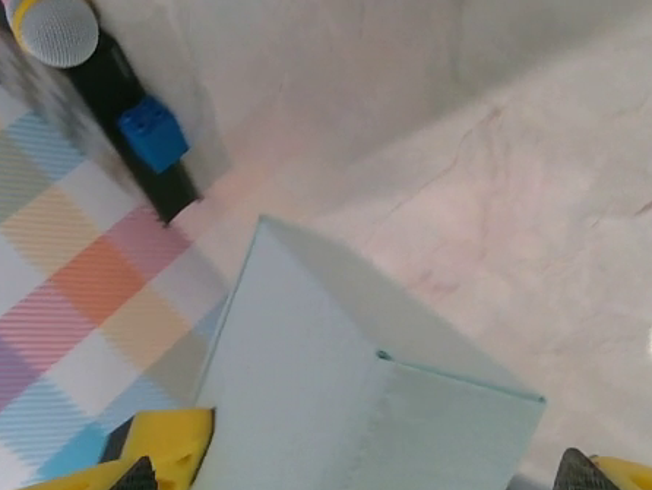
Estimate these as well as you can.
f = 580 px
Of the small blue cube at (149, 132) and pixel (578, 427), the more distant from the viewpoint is the small blue cube at (149, 132).
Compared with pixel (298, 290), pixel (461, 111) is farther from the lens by 3 centimeters.
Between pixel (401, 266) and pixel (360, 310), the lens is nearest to pixel (360, 310).
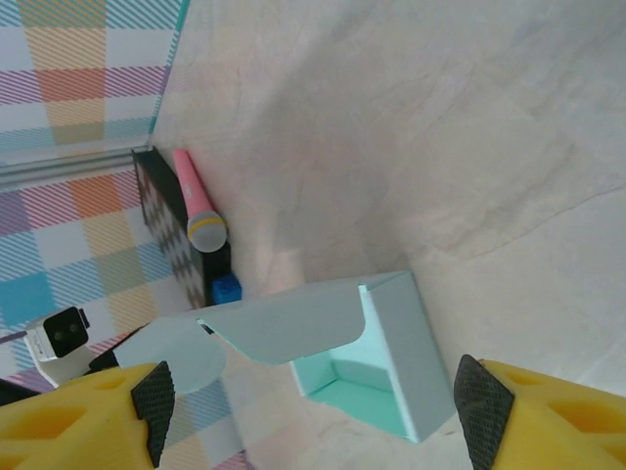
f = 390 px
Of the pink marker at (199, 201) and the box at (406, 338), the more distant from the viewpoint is the pink marker.
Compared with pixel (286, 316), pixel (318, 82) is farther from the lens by 8 centimeters.
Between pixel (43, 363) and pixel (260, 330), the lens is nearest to pixel (260, 330).
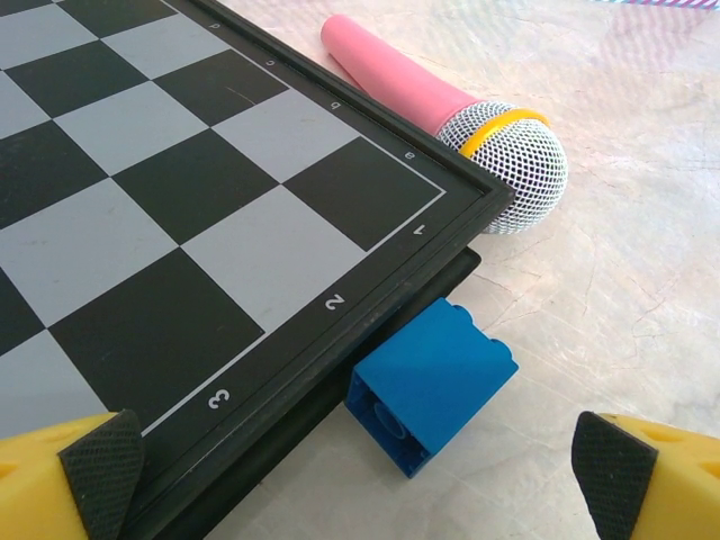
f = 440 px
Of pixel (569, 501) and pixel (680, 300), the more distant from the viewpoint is pixel (680, 300).
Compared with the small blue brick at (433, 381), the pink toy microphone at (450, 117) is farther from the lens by 6 centimeters.
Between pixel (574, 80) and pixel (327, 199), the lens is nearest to pixel (327, 199).
